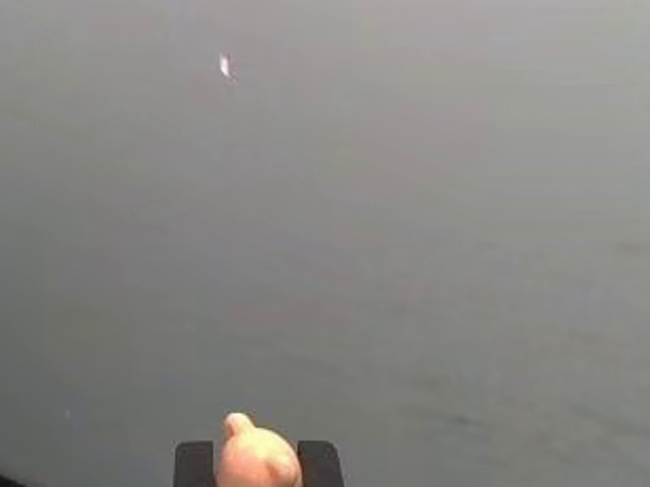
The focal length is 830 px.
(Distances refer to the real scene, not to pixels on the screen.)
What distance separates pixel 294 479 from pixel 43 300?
540 mm

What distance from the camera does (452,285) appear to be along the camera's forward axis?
19.32 inches

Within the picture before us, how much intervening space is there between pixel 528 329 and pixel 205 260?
0.215m

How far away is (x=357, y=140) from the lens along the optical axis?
1.640 ft

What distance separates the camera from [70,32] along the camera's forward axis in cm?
58.2

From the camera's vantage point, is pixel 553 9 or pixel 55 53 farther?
pixel 55 53

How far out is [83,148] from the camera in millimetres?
596

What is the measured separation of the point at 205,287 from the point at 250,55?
0.528 feet

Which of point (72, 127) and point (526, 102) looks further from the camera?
point (72, 127)

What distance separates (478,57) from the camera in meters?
0.460

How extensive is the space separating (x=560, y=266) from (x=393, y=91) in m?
0.133

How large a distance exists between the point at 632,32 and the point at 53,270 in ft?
1.428

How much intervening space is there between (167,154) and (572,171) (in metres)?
0.262

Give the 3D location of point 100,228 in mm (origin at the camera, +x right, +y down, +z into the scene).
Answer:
(-167, -11, 603)

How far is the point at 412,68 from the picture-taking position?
0.477 metres

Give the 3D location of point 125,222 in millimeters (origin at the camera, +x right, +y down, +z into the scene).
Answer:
(-145, -15, 590)

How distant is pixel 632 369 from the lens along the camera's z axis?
456 millimetres

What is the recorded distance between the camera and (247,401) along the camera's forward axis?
1.874 ft

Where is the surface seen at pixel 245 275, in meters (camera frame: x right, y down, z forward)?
(-0.053, 0.021, 0.552)

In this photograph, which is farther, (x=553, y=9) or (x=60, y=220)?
(x=60, y=220)

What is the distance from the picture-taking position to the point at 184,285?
0.576m
